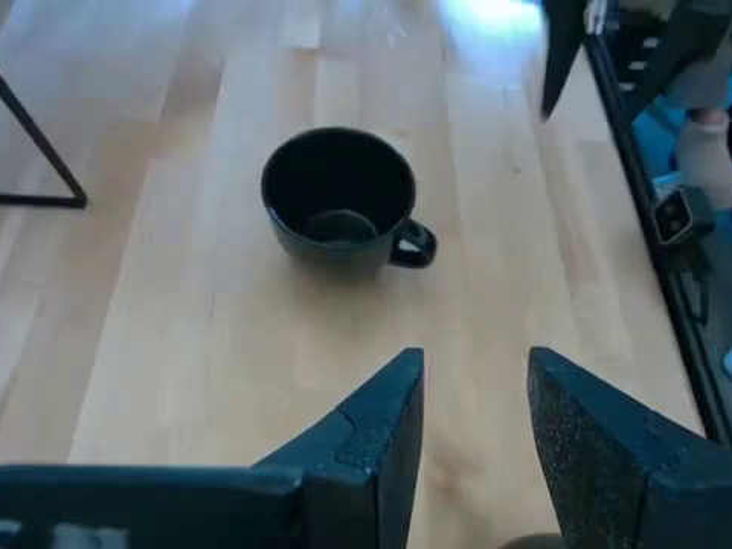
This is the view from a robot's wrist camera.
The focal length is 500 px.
Compute the distance from the fingertips to the handle. (Unit: cm)
27.3
Estimate how far the black-inside mug sits to the left or right of the gripper tips. (Unit: cm)
left: 8.7
Would the hand remain short of the black-inside mug following a 20 centimeters forward move along its axis?
Yes
